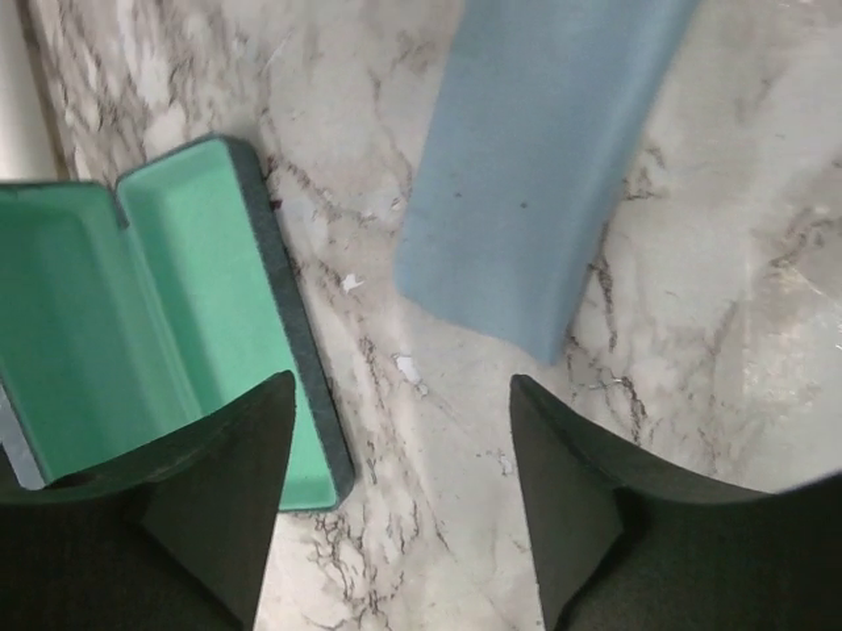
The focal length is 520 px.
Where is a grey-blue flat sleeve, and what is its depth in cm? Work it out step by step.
Position in the image: (540, 171)
Edge pixels: (436, 108), (623, 182)
Size in pixels = √((623 - 436)² + (182 - 108)²) = 201 px
Real size ≈ 6.8 cm
Distance from the camera = focal length × real size / size in pixels = 520 × 6.8 / 201 = 17.6 cm
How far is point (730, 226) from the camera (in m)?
0.155
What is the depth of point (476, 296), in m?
0.190
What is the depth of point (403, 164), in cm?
18.8
